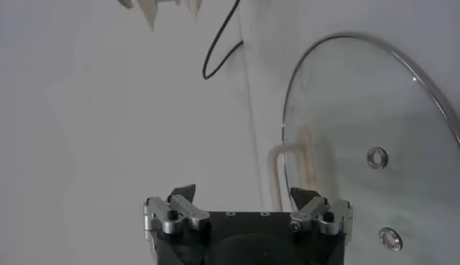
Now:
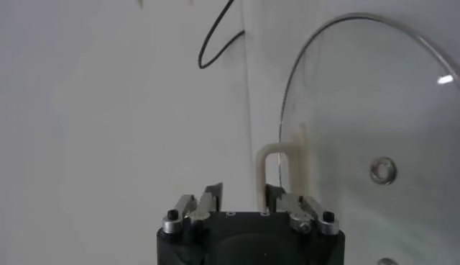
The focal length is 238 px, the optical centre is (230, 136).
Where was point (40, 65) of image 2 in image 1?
[57, 87]
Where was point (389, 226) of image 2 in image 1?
[384, 203]
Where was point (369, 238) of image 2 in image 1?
[368, 216]
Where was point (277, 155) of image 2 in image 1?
[282, 155]
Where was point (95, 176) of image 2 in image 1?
[113, 187]
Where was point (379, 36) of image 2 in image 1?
[362, 48]
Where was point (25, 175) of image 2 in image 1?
[48, 190]
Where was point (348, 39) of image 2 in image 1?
[337, 51]
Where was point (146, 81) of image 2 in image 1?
[154, 95]
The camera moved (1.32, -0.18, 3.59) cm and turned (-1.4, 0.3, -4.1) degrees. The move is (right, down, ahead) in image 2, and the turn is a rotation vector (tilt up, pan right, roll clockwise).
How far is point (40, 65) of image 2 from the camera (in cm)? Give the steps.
In image 1: (57, 87)
Lens distortion: small
With the camera's turn undone = (57, 87) rotated by (1.4, -0.3, 4.1) degrees = (58, 68)
Disparity in x = 58 - 40 = 18 px
Pixels from centre = 58 - 230 = -172 px
Depth = (focal length * move right - pixels from centre * move ahead) / disparity = (238 * 1.32 - (-172) * 3.59) / 18 = (314.16 - (-617.48)) / 18 = 931.64 / 18 = 51.8 cm
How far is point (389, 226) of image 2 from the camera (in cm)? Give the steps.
In image 1: (384, 203)
Lens distortion: small
With the camera's turn undone = (384, 203) rotated by (1.4, -0.3, 4.1) degrees = (376, 207)
Disparity in y = 207 - 226 = -19 px
Pixels from centre = 207 - 136 = 71 px
Depth = (focal length * move down - pixels from centre * move ahead) / disparity = (238 * (-0.18) - 71 * 3.59) / (-19) = (-42.84 - 254.89) / (-19) = -297.73 / (-19) = 15.7 cm
